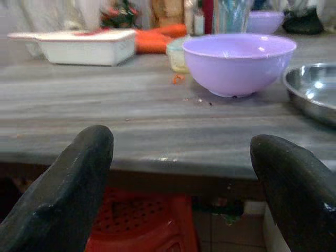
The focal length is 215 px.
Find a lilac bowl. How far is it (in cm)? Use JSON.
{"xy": [238, 62], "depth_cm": 22.2}
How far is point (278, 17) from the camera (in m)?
0.543
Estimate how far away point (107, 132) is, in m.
0.093
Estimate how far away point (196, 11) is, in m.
0.650
